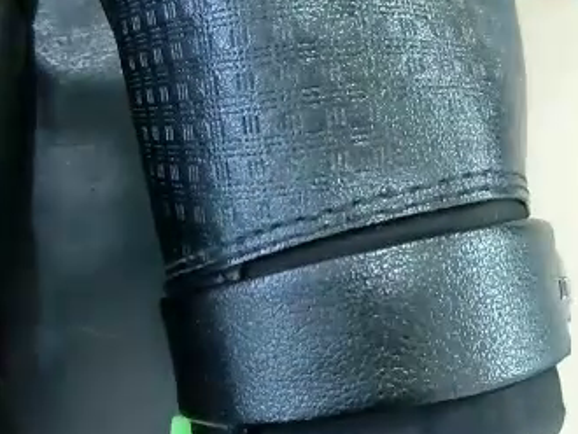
Point (x=438, y=350): less than 0.2 m from camera?
=> yep
Point (x=461, y=107): less than 0.2 m from camera?
=> yep
Point (x=421, y=296): less than 0.06 m from camera?
=> nope
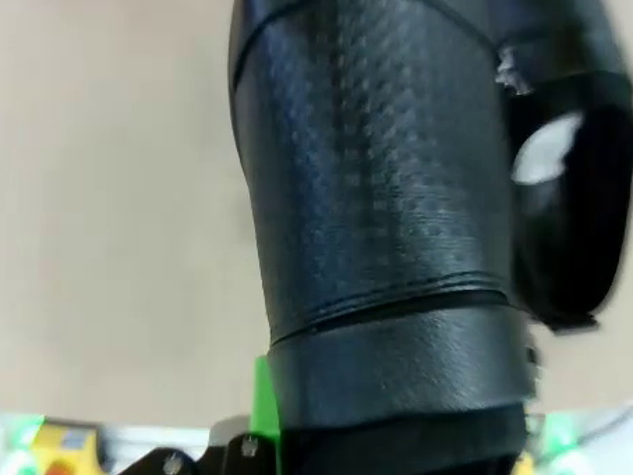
Point (x=41, y=241): less than 0.5 m from camera?
=> yep
The shoe seen at (x=375, y=152): less than 0.2 m from camera?
=> yep
Point (x=547, y=290): less than 0.4 m from camera?
=> yep
